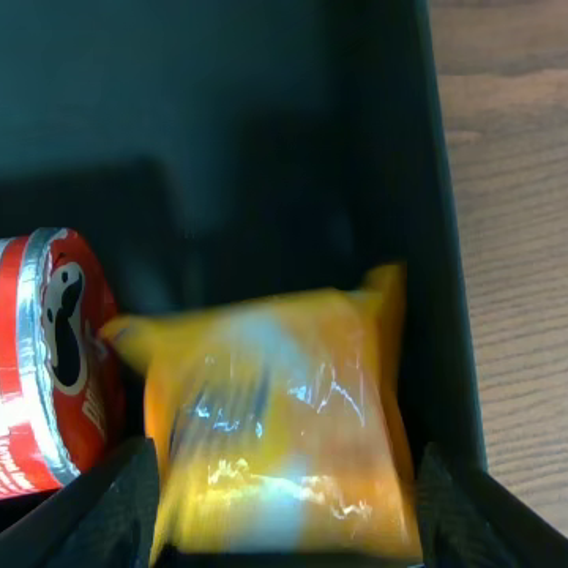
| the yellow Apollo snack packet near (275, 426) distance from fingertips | 16 mm |
